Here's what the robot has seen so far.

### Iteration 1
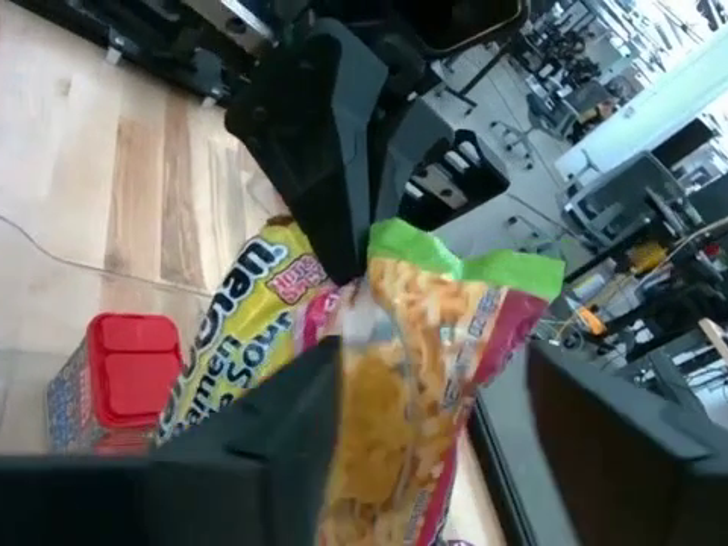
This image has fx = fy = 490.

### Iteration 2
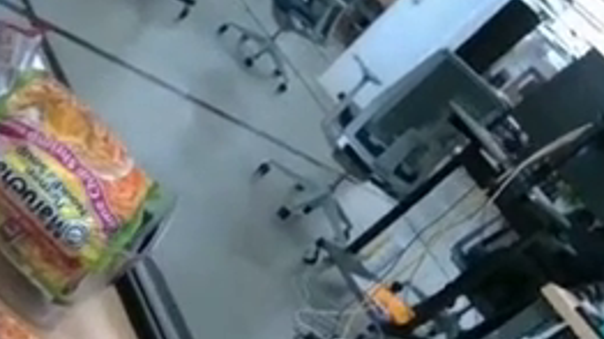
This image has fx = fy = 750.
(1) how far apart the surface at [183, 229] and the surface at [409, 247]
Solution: 1.33 meters
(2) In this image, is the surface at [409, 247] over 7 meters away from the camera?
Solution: nope
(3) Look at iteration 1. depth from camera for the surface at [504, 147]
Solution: 5.02 meters
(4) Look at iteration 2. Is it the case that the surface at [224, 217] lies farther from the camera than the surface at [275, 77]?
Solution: nope
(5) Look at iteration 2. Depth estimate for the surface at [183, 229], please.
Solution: 3.07 meters
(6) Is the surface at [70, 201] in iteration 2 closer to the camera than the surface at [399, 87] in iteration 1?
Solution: nope
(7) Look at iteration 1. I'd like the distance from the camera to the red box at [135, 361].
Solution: 0.27 meters
